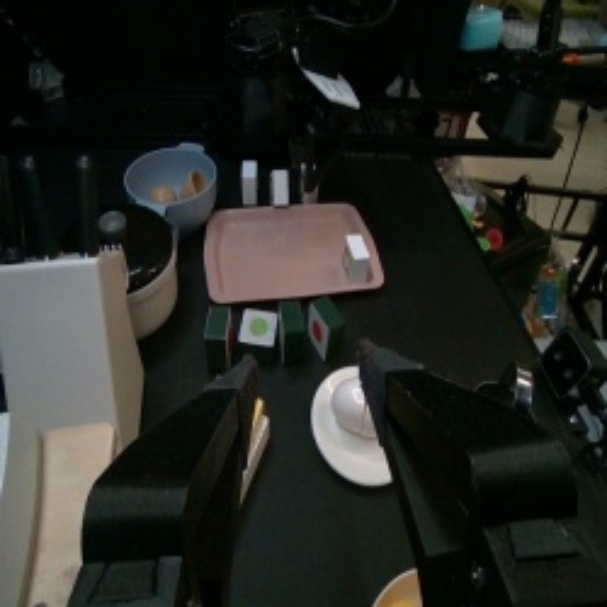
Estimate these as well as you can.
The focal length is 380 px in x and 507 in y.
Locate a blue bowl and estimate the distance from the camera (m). [171, 178], 0.597 meters
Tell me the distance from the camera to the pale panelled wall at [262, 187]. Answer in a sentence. I can't see the pale panelled wall here.
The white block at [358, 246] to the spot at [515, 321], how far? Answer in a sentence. They're about 0.224 meters apart.
